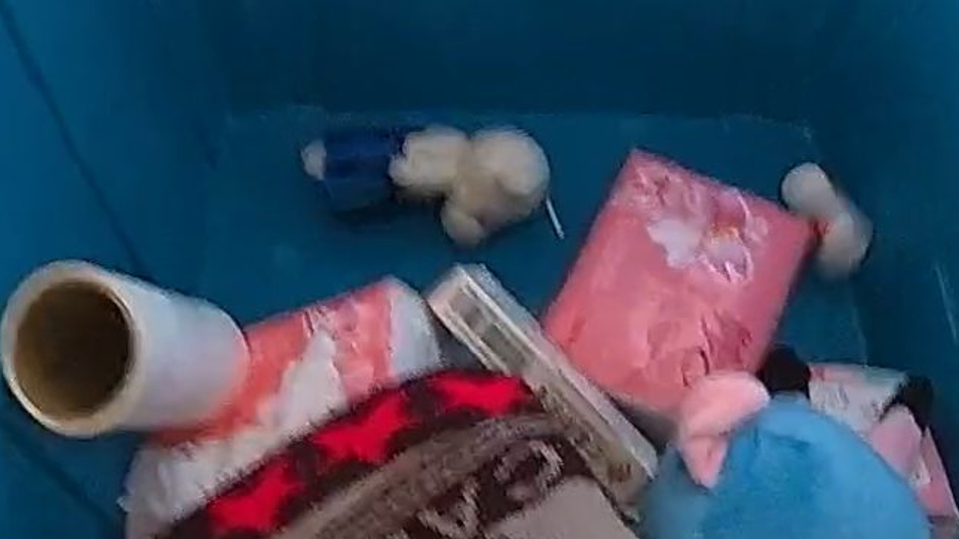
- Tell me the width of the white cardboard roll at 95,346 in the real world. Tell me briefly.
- The breadth of the white cardboard roll at 95,346 is about 4.5 centimetres.
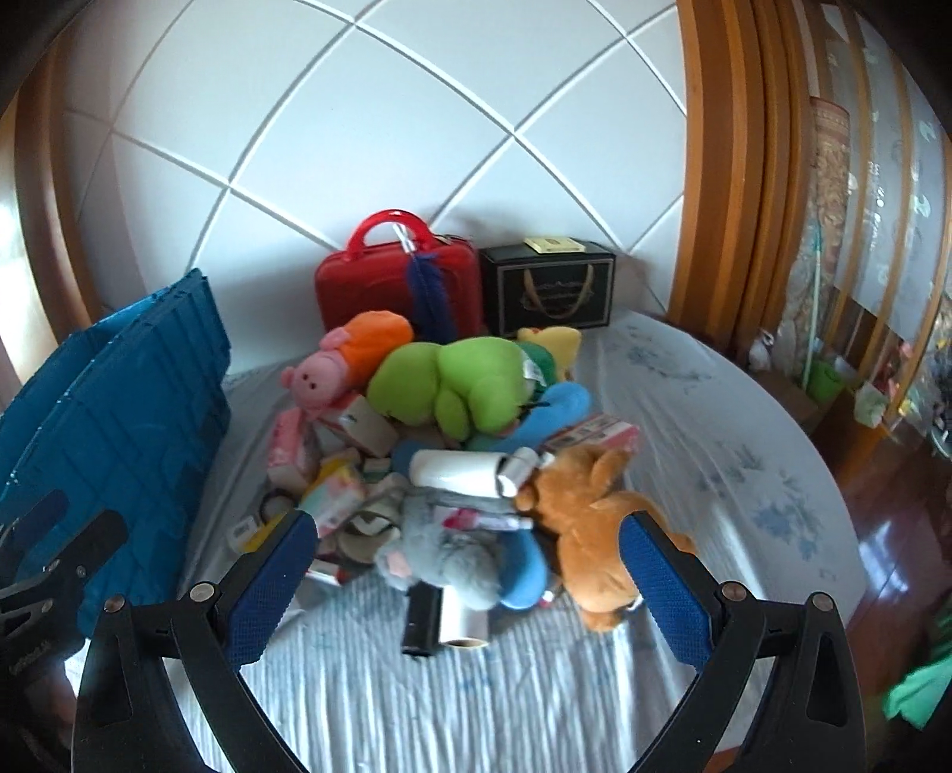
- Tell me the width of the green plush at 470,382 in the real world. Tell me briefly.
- The breadth of the green plush at 470,382 is about 11.4 centimetres.
